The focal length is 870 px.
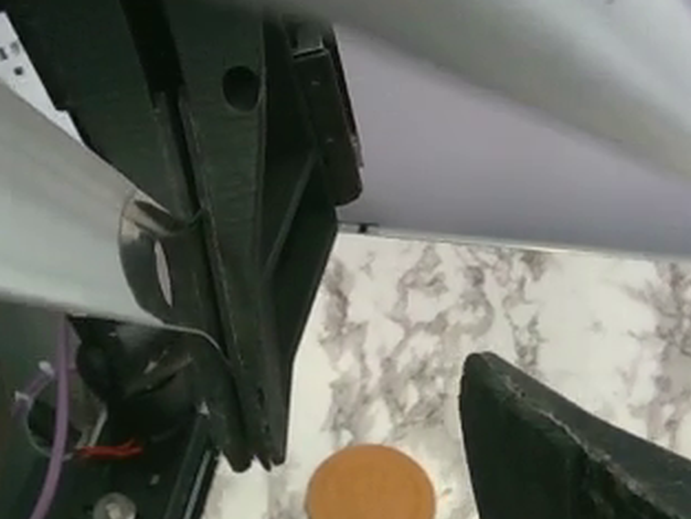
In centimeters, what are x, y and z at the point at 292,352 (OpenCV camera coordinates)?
(-1.3, 2.2, 20.8)

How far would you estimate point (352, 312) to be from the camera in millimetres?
753

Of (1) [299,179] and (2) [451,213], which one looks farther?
(2) [451,213]

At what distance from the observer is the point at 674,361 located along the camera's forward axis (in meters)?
0.71

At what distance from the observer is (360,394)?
690 mm

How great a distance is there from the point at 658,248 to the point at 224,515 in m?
0.48

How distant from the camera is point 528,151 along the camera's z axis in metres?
0.79

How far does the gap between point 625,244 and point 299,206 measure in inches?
26.62

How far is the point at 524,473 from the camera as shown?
11.7 cm

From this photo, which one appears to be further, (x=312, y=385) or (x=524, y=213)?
(x=524, y=213)

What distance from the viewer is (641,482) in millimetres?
91

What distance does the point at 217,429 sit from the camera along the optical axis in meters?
0.19

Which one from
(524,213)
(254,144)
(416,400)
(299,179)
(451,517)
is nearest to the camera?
(254,144)

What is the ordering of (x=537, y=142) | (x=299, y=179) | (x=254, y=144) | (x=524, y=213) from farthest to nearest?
(x=524, y=213)
(x=537, y=142)
(x=299, y=179)
(x=254, y=144)

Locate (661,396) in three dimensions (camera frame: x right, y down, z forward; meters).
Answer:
(0.241, 0.105, 0.686)

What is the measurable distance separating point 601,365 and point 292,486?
0.876 feet

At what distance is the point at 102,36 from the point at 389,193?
0.67 m

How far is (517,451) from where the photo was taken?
0.391 ft

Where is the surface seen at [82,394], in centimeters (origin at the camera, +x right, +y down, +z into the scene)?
(-21.0, 10.8, 67.6)

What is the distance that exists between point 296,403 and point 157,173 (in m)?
0.52

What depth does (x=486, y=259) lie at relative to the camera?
799mm

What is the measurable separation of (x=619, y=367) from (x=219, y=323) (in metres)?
0.58
